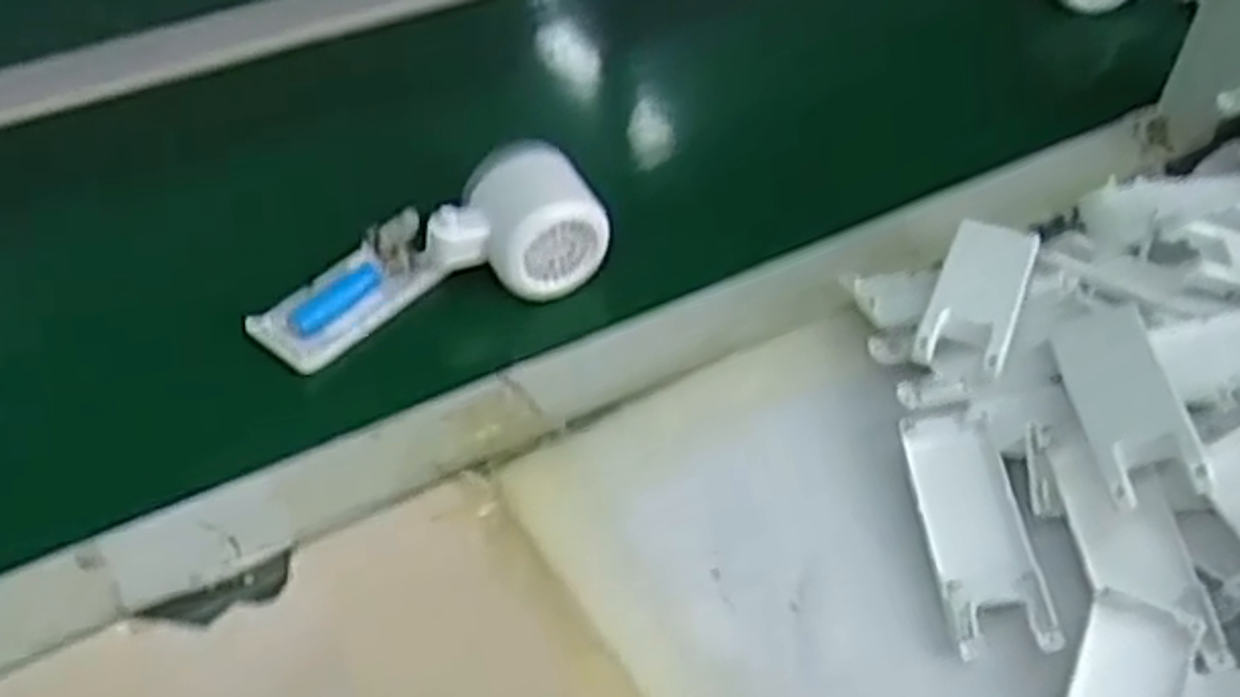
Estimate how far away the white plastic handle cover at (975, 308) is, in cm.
55.5
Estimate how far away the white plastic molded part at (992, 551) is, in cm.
48.6
